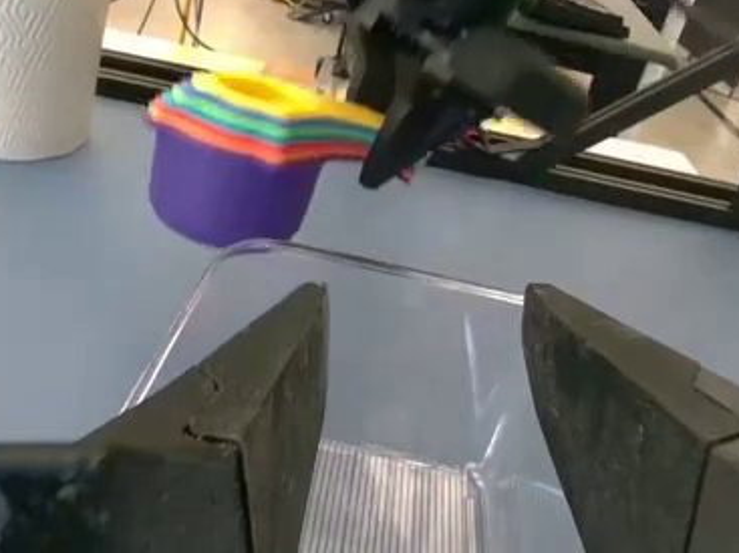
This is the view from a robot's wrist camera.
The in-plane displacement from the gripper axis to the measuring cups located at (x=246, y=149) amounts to 0.065 metres left and 0.024 metres down.
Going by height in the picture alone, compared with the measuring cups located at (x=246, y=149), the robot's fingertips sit lower.
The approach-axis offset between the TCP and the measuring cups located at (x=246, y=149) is 0.184 metres.
